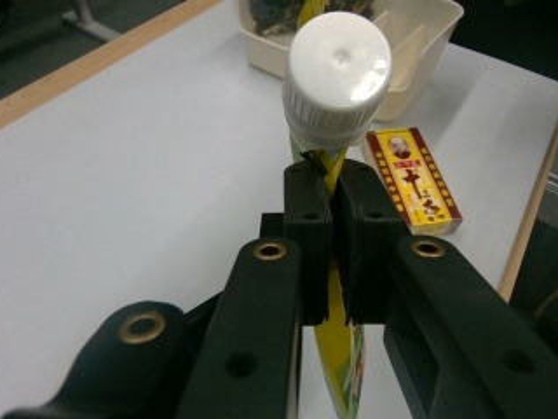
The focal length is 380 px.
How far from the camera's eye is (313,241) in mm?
85

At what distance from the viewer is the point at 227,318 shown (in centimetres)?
6.1

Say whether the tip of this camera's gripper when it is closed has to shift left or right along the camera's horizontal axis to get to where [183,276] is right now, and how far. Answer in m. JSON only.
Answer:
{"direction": "left", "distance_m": 0.088}

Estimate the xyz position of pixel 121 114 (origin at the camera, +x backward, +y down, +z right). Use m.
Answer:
(-0.436, -0.107, -0.177)

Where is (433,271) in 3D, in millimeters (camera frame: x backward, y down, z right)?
(-69, 12, 29)

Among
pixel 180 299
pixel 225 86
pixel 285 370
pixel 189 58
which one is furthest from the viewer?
pixel 189 58

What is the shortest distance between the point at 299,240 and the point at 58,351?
0.887 feet

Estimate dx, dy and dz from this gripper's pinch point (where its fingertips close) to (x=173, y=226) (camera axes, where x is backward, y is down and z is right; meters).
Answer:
(-0.238, 0.019, -0.105)

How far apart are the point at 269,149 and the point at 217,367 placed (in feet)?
1.188

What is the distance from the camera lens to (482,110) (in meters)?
0.444

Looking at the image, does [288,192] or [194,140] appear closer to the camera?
[288,192]

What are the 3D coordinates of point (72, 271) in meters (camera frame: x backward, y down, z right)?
(-0.318, 0.051, -0.168)

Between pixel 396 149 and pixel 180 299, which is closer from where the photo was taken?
pixel 180 299

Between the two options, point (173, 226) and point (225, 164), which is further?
point (225, 164)

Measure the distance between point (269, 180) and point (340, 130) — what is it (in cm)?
28.3

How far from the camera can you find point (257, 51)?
459 mm

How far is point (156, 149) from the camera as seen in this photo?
403 mm

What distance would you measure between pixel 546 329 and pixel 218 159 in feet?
1.177

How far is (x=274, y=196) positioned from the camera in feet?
1.202

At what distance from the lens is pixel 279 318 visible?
60 millimetres

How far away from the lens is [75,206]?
1.176ft

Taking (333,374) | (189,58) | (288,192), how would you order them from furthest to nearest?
1. (189,58)
2. (333,374)
3. (288,192)

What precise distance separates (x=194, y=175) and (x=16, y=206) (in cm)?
16.0

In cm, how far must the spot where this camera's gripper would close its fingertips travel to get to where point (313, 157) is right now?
1.2

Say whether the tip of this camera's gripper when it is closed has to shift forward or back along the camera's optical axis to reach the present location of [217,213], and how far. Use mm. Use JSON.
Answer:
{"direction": "forward", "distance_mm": 247}

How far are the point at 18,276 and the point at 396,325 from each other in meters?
0.332

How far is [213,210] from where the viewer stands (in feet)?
1.167
